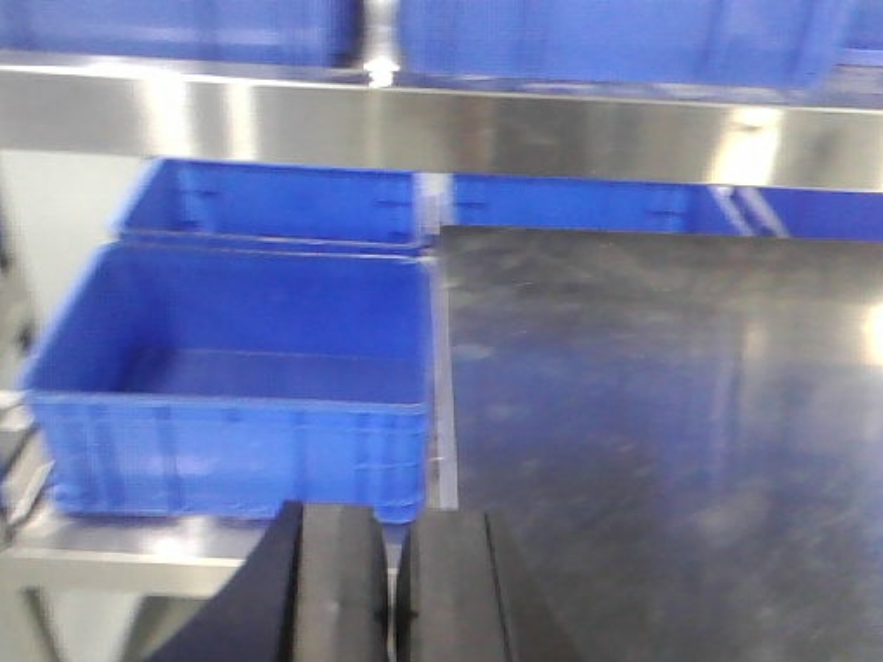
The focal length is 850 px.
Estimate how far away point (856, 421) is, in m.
0.463
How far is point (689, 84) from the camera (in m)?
0.608
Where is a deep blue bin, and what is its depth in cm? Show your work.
Location: (686, 42)
Endpoints: (402, 43), (842, 43)
Span in the image = 842 - 402 = 440 px
Real span ≈ 30.1 cm
Distance = focal length · real span / span in the image = 850 · 30.1 / 440 = 58.1 cm
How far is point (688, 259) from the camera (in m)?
0.607
